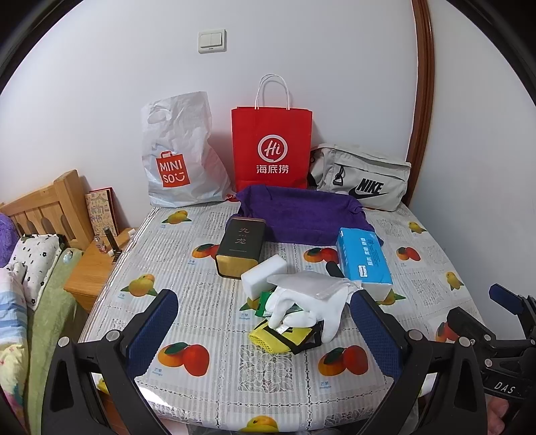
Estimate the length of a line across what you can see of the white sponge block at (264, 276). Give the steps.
Real size ≈ 8.7 cm
Opposite edges: (243, 289), (287, 263)
Size in pixels = sqrt((287 - 243)^2 + (289 - 263)^2) = 51 px
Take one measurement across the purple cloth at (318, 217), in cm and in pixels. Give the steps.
Real size ≈ 34.6 cm
Opposite edges: (238, 210), (370, 223)
Size in pixels = sqrt((370 - 238)^2 + (223 - 210)^2) = 133 px
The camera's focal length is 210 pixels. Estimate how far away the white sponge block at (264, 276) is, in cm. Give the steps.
Depth = focal length * real size / size in pixels = 210 * 8.7 / 51 = 35.8 cm
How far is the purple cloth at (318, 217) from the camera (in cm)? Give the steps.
Depth = focal length * real size / size in pixels = 210 * 34.6 / 133 = 54.6 cm
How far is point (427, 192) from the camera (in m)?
0.64
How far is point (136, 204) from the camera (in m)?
0.75
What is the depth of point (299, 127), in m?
0.52
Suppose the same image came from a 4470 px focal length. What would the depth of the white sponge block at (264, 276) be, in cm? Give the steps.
Depth = focal length * real size / size in pixels = 4470 * 8.7 / 51 = 762.5 cm
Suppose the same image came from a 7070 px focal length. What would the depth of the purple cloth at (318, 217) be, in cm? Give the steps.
Depth = focal length * real size / size in pixels = 7070 * 34.6 / 133 = 1839.3 cm
